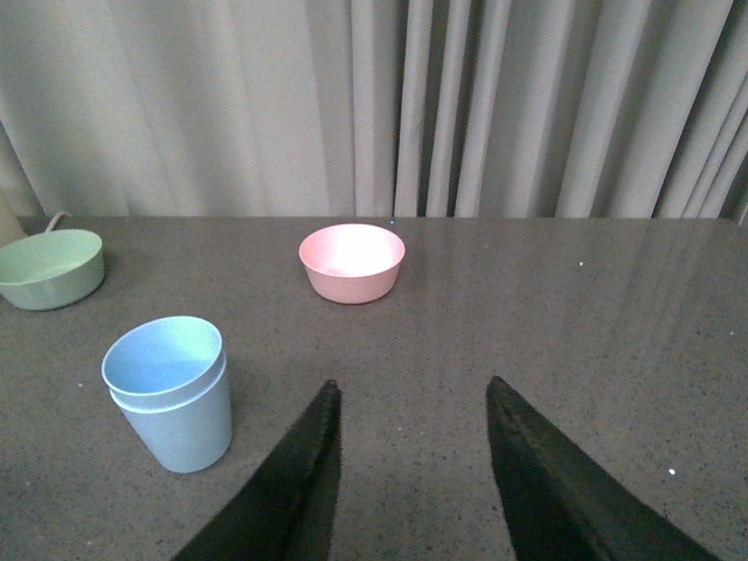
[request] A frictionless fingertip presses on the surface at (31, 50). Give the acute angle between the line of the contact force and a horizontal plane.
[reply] 5°.
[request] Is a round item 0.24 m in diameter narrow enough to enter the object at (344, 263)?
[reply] No.
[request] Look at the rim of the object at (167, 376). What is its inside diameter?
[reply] 0.07 m.
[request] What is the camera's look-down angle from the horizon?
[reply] 32°.
